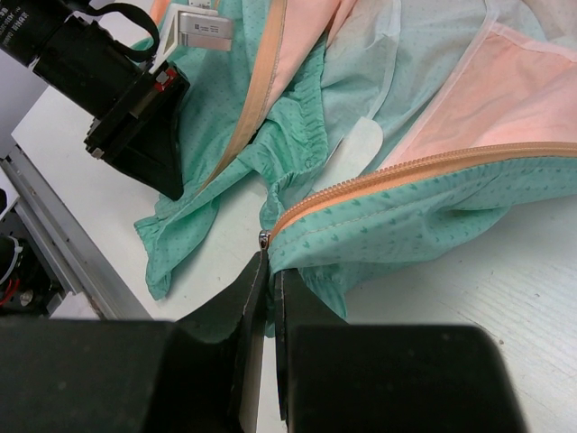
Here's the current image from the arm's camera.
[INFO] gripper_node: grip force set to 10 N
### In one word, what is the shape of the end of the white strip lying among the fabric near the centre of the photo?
Rounded

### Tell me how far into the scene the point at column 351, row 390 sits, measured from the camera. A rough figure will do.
0.03m

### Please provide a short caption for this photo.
Gripper holding a zippered garment

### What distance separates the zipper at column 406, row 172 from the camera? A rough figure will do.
0.12m

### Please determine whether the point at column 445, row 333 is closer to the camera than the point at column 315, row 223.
Yep

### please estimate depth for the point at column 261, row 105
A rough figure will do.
0.30m

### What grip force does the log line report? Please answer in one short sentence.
The log line reports a grip force of 10 N.

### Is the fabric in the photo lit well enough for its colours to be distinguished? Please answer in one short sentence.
Yes, the fabric is lit well enough for its colours to be distinguished.

